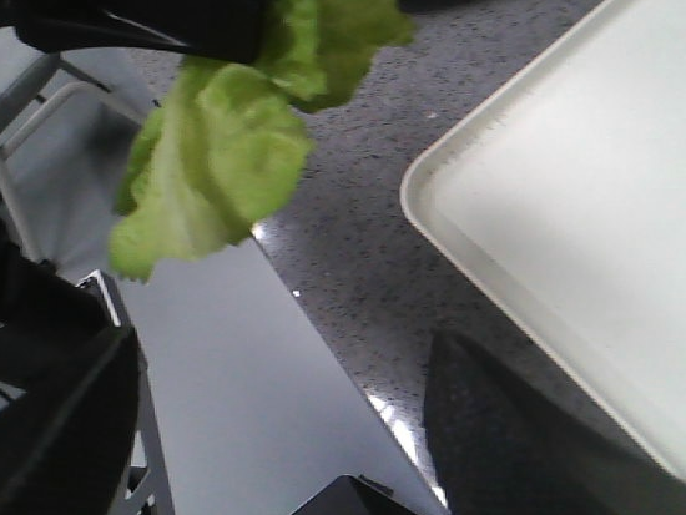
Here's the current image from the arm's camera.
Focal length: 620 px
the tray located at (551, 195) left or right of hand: Right.
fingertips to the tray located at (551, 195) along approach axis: 0.211 meters.
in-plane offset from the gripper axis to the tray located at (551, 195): Right: 0.144 meters, then down: 0.036 meters.
